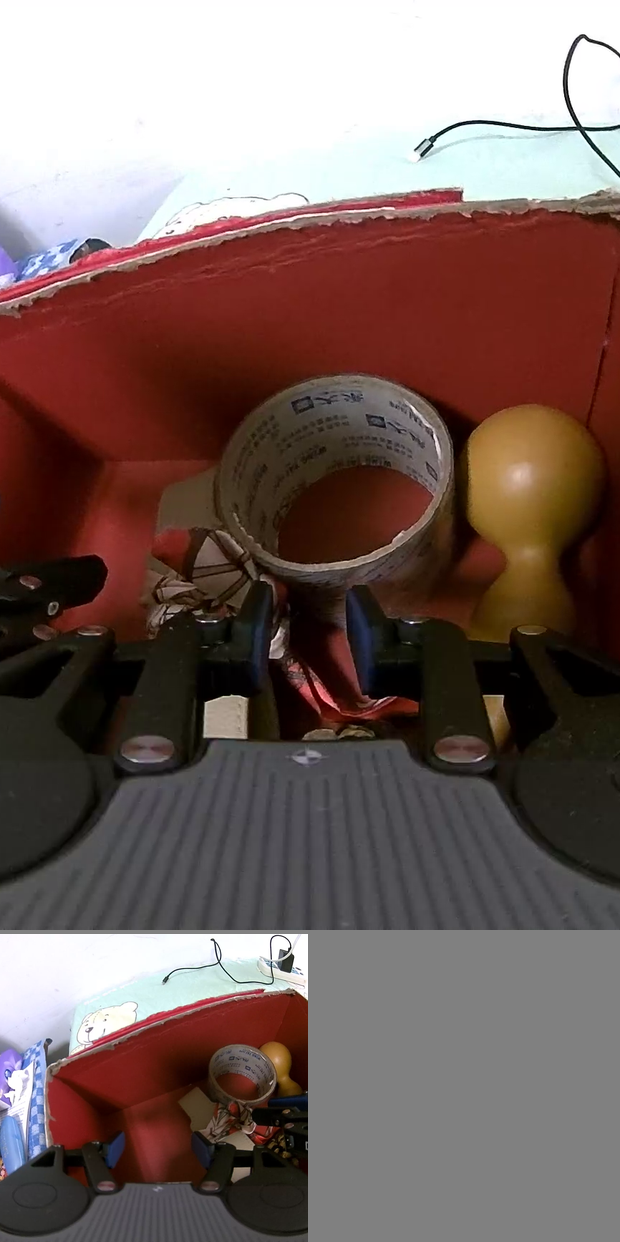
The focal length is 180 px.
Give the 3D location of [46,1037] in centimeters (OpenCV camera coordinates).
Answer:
(-37.2, -17.5, 50.6)

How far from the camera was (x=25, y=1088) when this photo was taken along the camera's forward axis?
0.342 metres

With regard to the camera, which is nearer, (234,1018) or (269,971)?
(234,1018)

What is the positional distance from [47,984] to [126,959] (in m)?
0.235

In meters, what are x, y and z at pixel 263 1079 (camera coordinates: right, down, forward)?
(0.143, -0.011, 0.198)

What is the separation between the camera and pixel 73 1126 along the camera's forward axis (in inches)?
5.83

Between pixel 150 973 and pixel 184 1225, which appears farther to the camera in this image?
pixel 150 973

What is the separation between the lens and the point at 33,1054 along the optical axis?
39.8cm

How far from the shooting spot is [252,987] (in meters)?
0.346

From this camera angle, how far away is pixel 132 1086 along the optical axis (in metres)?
0.208

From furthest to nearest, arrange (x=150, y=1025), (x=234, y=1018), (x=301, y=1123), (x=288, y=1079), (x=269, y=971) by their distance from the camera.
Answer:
1. (x=269, y=971)
2. (x=288, y=1079)
3. (x=234, y=1018)
4. (x=150, y=1025)
5. (x=301, y=1123)

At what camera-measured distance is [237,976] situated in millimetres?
381

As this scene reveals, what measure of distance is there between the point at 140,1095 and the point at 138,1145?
6.6 cm

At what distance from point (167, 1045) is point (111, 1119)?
136 millimetres

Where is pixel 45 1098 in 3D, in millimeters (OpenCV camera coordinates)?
(-87, 8, 121)

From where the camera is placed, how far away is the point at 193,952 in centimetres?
40.5

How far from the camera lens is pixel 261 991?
14.3cm

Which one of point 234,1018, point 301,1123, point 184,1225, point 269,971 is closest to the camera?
point 184,1225

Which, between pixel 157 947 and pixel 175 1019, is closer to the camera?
pixel 175 1019

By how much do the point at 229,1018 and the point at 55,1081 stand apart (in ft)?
0.597

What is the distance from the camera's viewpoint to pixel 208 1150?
3.93 inches

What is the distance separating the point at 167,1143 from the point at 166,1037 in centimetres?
12.9

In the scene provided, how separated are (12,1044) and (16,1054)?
16.7 centimetres
